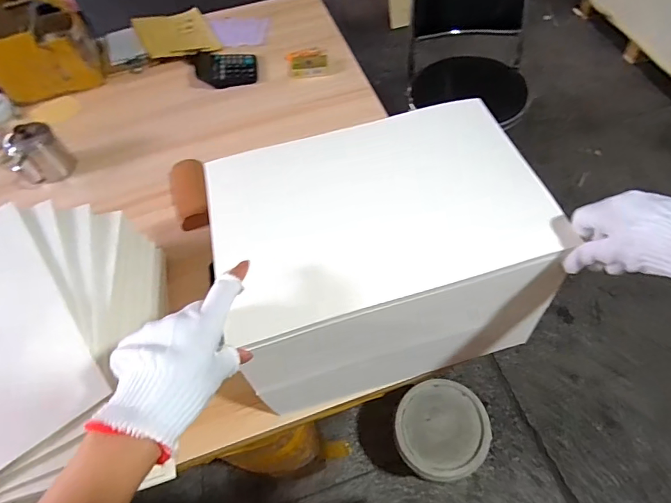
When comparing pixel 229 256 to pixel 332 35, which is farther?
pixel 332 35

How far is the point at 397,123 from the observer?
24.50 inches

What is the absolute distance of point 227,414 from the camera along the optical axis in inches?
25.63

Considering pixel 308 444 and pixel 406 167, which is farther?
pixel 308 444

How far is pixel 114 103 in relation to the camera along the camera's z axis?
1147mm

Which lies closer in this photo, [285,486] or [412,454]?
[412,454]

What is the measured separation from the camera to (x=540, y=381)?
1427mm

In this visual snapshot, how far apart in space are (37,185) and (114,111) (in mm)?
268

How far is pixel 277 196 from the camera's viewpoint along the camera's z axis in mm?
567

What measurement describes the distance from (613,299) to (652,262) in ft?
4.66

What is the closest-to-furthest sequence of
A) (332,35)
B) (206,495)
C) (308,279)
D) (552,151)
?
(308,279) → (332,35) → (206,495) → (552,151)

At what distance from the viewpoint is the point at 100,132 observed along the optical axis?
1084mm

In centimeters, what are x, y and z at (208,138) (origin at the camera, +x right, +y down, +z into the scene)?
(-29.5, -26.6, 105.8)

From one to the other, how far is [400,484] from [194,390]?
3.883ft

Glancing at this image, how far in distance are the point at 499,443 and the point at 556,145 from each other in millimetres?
1394

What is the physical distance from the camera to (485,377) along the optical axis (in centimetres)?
146.0

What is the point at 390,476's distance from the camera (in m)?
1.34

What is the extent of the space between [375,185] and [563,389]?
1.22 metres

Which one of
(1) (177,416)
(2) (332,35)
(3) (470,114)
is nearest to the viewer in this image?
(1) (177,416)

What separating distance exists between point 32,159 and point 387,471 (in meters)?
1.23

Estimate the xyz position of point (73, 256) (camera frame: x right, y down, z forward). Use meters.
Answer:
(-0.353, 0.007, 0.629)

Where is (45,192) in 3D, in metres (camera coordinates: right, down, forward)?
(-0.597, -0.122, 0.967)

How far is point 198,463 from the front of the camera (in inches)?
24.84
